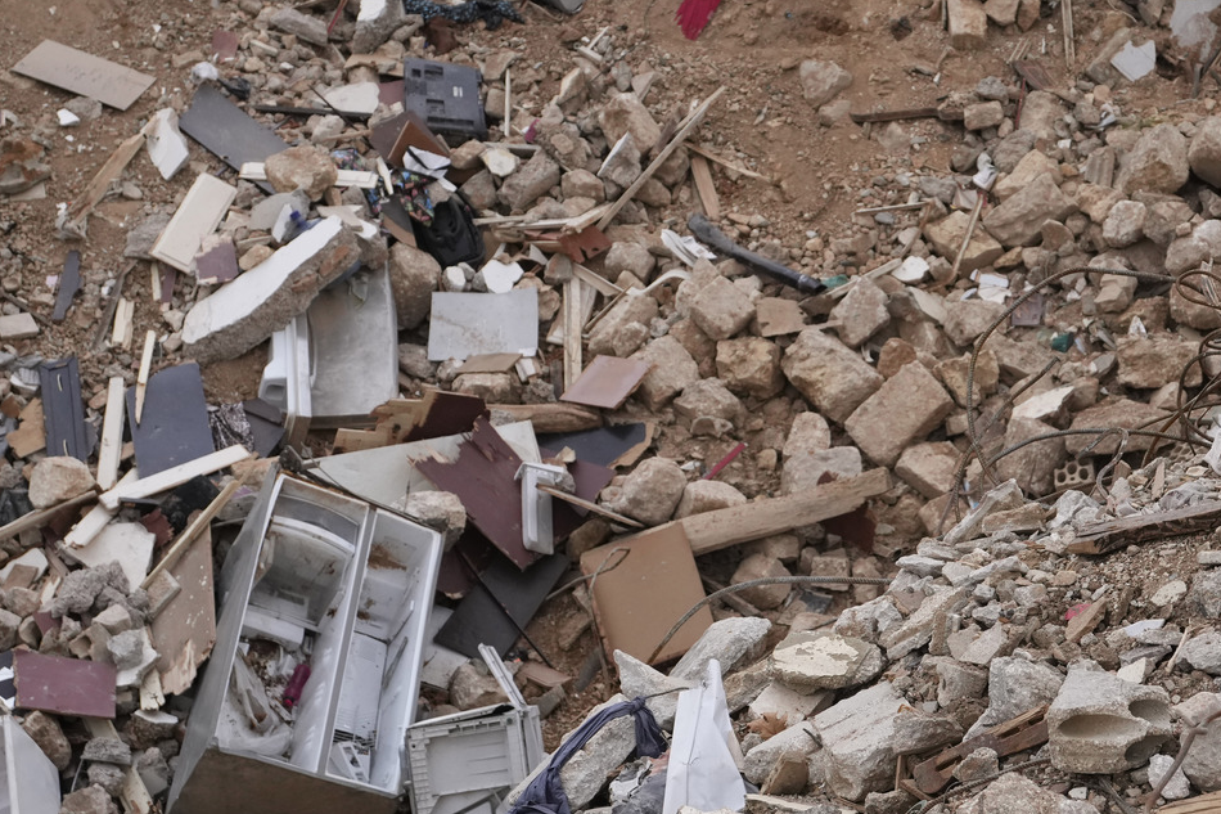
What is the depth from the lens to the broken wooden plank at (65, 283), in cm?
644.9
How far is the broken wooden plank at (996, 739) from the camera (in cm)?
375.6
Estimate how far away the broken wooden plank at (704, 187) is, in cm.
755.5
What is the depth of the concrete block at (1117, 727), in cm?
347.3
